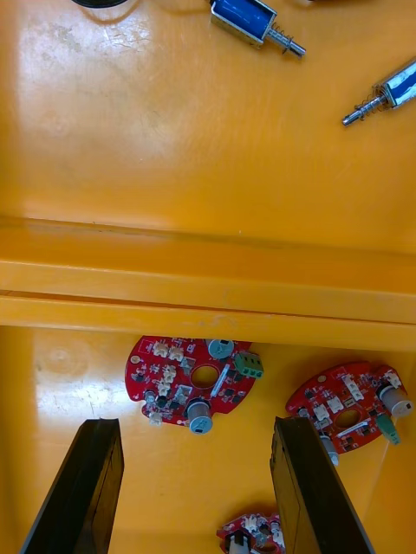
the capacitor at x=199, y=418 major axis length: 2.3 cm.
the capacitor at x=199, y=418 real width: 1.5 cm.
